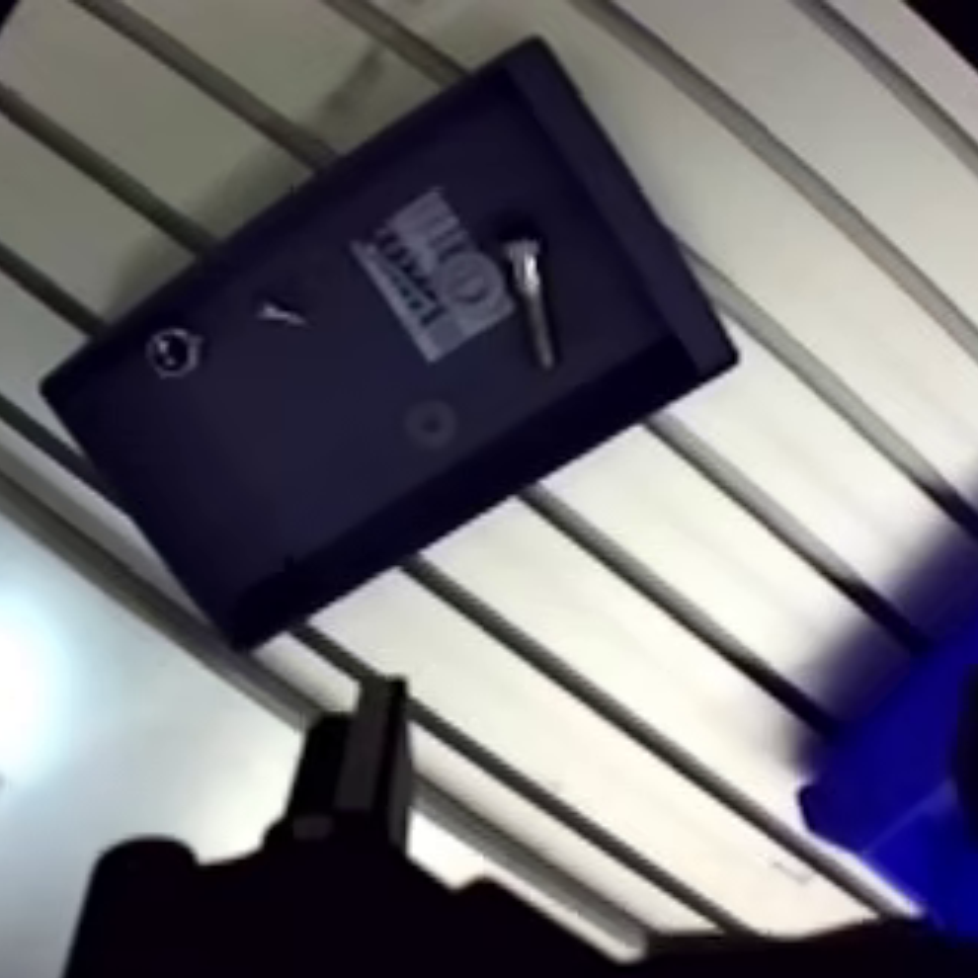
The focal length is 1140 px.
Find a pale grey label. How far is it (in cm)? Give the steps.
Position in the image: (443, 288)
Opposite edges: (395, 215), (477, 335)
Size in pixels = sqrt((477 - 395)**2 + (335 - 215)**2) = 145 px
Physical size ~ 5.0 cm
Depth = focal length * physical size / size in pixels = 1140 * 5.0 / 145 = 39.3 cm
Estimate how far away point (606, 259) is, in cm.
37.5
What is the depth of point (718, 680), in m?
0.440
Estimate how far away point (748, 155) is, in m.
0.364
